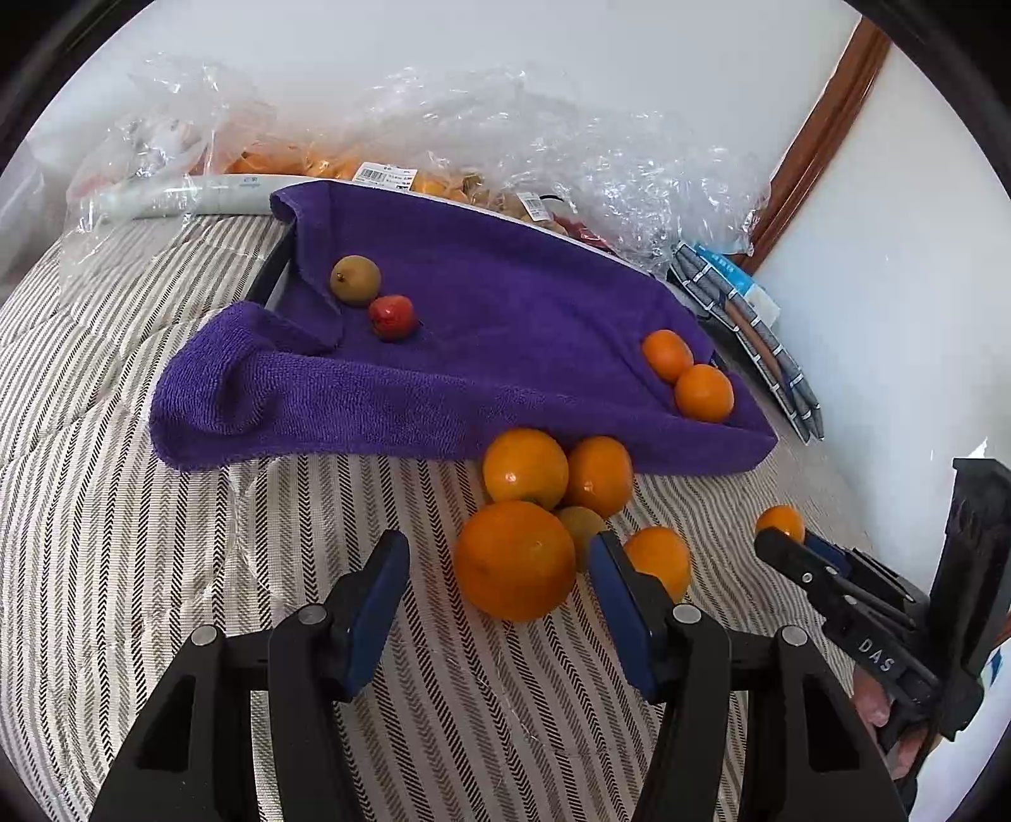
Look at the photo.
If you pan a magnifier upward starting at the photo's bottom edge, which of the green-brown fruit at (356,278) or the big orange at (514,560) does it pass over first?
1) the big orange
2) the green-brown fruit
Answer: 1
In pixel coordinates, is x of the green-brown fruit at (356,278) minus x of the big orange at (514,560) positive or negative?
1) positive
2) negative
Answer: 2
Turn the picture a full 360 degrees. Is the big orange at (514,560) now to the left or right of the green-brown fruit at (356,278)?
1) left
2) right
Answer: 2
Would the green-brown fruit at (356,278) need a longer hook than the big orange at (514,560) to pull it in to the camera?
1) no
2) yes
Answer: 2
